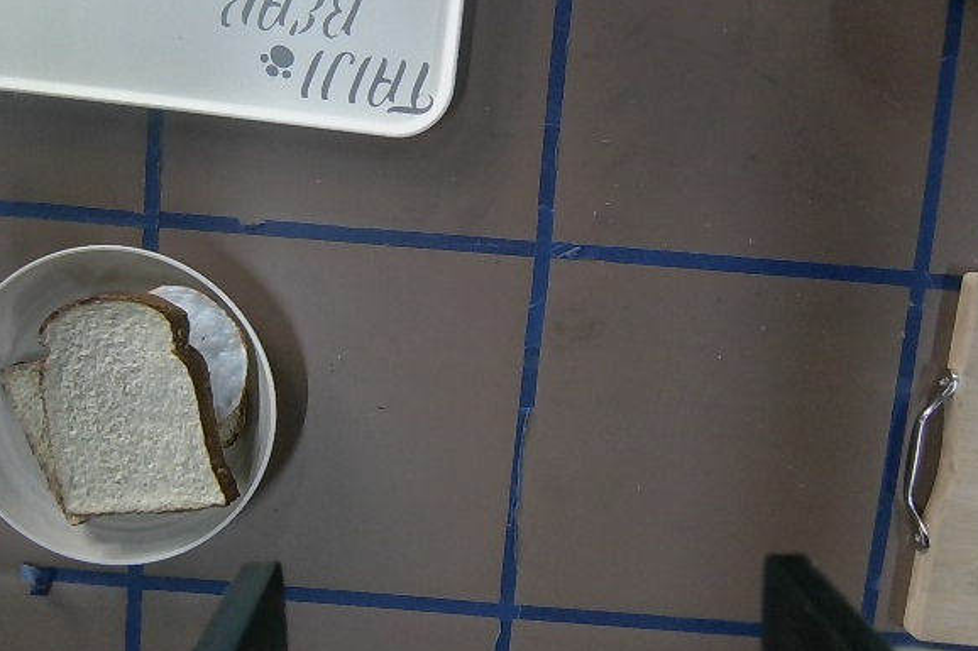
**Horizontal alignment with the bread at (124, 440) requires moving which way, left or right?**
left

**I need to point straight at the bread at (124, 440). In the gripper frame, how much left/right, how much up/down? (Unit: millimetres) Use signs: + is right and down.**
-210, 58

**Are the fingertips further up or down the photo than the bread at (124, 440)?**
down

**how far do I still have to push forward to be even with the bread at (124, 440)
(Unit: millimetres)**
291

